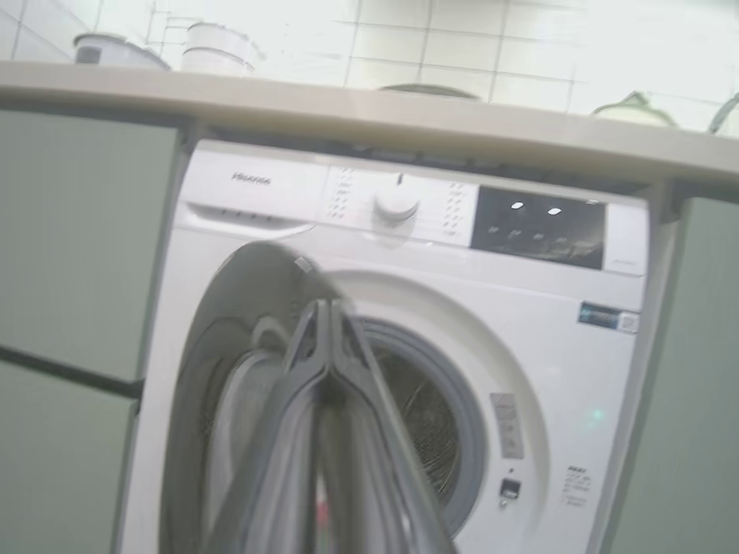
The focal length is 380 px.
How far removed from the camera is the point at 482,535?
0.483 m

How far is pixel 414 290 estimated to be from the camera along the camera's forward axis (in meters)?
0.492

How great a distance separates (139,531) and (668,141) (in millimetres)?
864

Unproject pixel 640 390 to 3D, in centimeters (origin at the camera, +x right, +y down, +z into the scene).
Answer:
(32.9, 13.9, 47.1)

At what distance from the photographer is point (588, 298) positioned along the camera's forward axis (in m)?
0.467

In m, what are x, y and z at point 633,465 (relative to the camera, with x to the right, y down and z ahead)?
(0.326, 0.233, 0.468)

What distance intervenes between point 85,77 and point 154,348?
15.89 inches

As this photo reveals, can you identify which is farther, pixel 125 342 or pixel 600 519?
pixel 125 342

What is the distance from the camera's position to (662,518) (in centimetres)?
46.4

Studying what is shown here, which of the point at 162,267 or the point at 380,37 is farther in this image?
the point at 380,37

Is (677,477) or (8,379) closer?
(677,477)

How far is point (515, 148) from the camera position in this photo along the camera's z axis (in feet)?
1.579

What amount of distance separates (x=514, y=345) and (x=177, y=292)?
455 mm

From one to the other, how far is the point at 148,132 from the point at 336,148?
0.278 metres

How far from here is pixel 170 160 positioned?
529mm

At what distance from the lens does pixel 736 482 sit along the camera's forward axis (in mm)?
459

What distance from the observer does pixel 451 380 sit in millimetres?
494

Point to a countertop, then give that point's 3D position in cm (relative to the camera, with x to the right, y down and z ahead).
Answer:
(386, 116), at (2.0, -19.7, 47.2)
